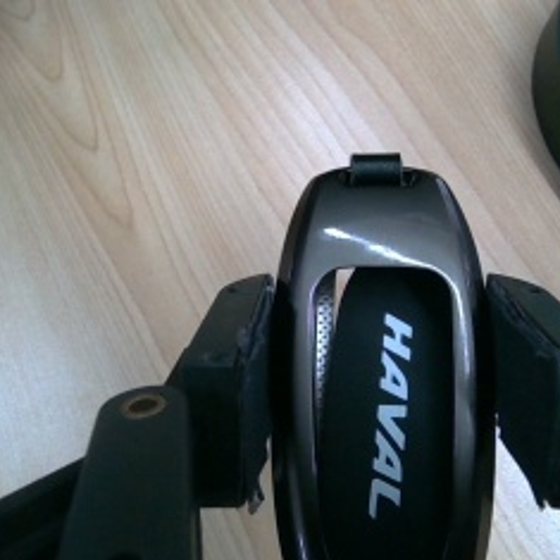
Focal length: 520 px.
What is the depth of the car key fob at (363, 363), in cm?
8.6
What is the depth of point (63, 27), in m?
0.233
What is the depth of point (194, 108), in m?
0.223
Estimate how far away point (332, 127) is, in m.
0.220
